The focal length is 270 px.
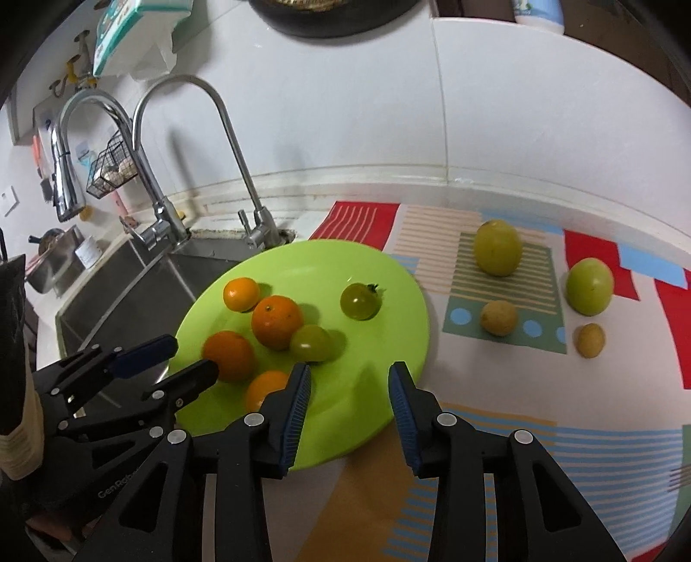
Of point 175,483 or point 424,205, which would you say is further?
point 424,205

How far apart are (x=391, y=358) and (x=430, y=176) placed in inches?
9.12

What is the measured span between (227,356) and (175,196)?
0.563 m

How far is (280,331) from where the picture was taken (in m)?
0.182

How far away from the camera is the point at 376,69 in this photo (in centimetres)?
21.2

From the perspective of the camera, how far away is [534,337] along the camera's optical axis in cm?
16.8

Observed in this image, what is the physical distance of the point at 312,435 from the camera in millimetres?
140

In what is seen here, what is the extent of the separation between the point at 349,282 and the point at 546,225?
238 mm

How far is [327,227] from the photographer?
0.307m

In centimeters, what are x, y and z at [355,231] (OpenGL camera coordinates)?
(0.7, 7.5, -30.0)

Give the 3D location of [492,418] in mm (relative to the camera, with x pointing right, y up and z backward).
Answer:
(90, -76, -137)

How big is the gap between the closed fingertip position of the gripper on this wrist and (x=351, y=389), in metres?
0.041

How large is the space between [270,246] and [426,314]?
0.238 m

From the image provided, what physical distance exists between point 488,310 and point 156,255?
1.978 ft

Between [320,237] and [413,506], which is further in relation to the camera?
[320,237]

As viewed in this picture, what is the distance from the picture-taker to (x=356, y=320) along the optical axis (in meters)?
0.204

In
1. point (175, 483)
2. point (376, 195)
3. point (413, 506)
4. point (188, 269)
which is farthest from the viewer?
point (188, 269)

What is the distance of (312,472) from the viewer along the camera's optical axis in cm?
13.5

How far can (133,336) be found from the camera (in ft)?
0.977

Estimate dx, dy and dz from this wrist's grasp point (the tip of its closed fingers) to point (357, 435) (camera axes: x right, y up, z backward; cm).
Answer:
(0.4, -4.0, -0.4)

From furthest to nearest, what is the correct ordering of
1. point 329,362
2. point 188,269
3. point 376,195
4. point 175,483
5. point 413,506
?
point 188,269, point 376,195, point 329,362, point 413,506, point 175,483

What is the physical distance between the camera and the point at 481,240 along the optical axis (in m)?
0.207

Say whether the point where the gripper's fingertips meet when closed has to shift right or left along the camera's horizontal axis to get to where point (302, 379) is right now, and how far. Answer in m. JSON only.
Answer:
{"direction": "left", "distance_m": 0.020}

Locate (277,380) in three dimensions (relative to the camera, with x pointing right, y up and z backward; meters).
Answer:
(-0.043, -0.050, -0.151)

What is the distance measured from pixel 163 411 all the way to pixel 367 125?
0.332 metres

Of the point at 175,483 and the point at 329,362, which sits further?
the point at 329,362

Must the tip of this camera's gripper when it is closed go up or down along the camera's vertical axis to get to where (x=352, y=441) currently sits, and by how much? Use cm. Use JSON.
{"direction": "down", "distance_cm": 4.2}
